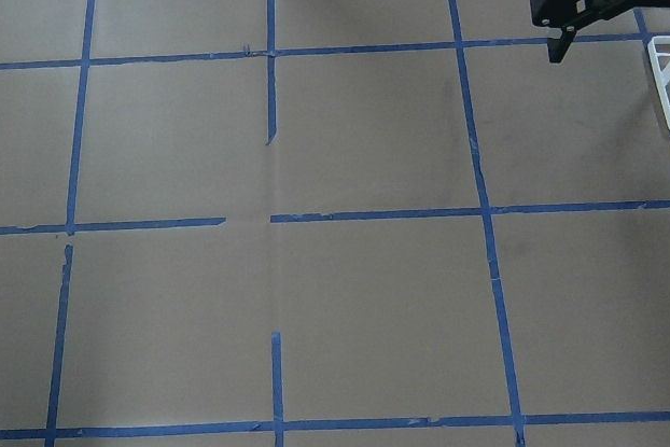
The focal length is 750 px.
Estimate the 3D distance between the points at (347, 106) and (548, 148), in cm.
24.7
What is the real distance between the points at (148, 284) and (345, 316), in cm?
22.6
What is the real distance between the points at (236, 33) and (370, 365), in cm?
47.0
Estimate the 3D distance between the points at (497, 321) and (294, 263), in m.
0.23
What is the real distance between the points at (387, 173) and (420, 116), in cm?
9.1
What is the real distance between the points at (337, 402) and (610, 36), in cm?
58.8
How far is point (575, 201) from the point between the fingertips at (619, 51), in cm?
36.1
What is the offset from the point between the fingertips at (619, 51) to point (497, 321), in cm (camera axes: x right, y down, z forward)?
0.2, 22.7, 28.2
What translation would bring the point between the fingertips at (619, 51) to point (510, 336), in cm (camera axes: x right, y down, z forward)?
1.3, 24.2, 27.2
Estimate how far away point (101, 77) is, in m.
0.98
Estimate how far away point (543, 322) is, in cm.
81.7
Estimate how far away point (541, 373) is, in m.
0.80
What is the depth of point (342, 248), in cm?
86.4
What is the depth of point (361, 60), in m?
0.97
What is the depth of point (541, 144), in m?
0.91
